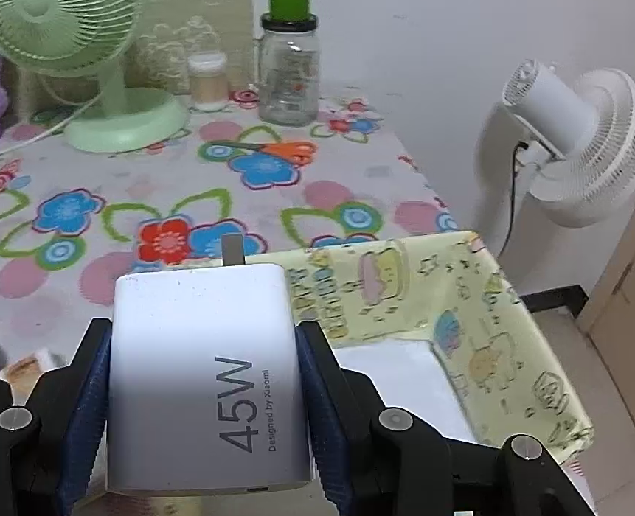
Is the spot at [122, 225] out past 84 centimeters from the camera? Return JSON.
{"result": false}

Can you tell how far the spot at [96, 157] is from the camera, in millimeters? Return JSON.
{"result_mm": 492}

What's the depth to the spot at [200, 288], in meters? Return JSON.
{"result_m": 0.11}

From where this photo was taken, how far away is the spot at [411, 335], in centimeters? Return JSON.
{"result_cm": 32}

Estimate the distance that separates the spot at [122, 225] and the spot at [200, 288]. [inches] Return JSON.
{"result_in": 13}

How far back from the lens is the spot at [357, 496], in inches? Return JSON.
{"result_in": 3}

